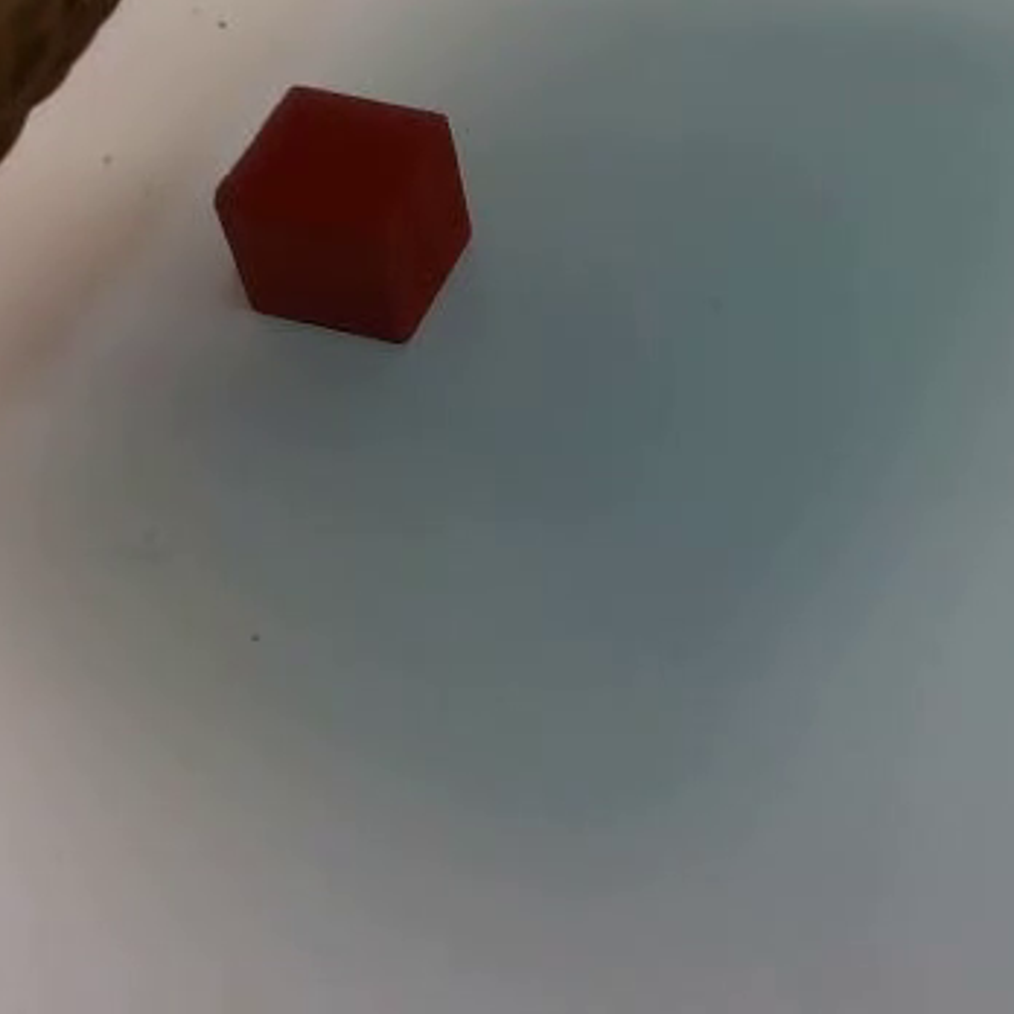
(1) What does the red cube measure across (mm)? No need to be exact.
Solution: 75 mm
